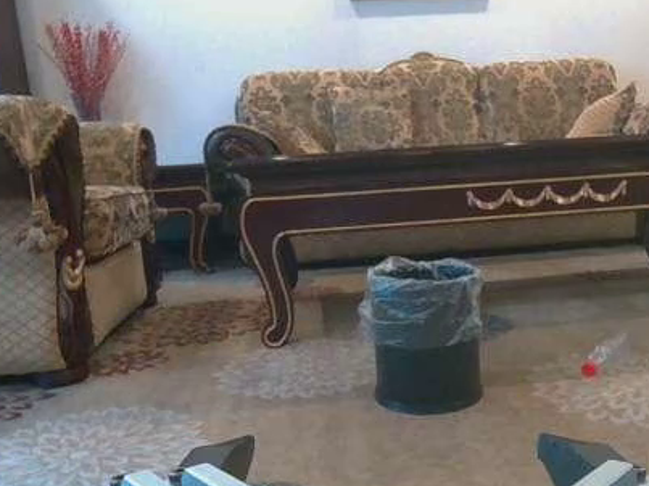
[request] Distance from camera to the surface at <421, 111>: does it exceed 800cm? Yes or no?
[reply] No.
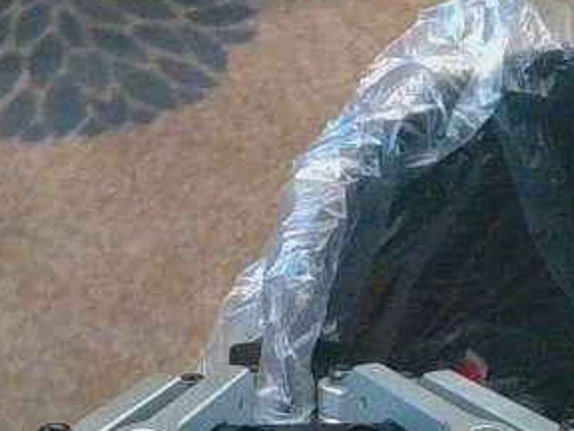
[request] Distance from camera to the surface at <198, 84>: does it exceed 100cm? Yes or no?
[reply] No.
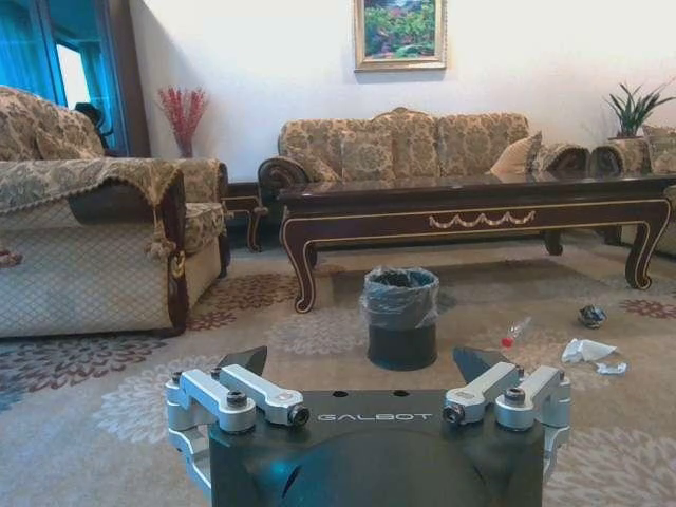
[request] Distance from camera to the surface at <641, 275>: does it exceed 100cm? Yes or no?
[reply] Yes.
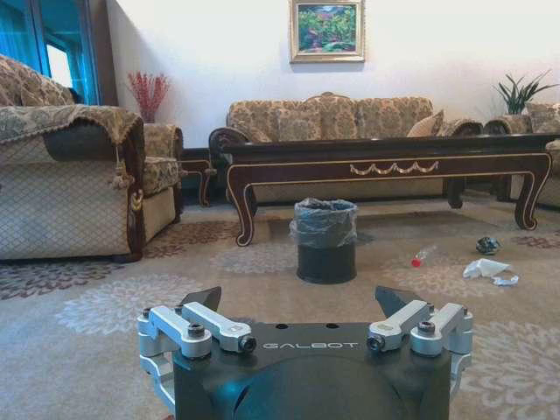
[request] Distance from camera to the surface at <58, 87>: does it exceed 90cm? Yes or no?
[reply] Yes.
